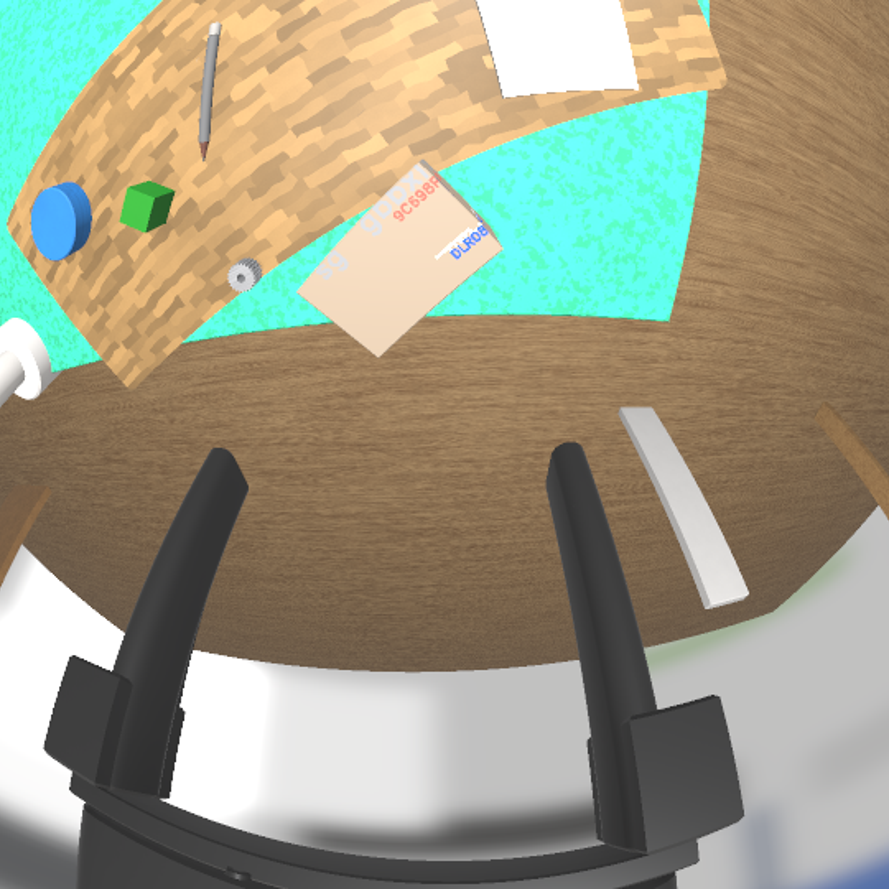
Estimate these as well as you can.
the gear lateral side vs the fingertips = left
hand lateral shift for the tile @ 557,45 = right by 8.0 cm
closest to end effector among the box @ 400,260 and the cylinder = the box
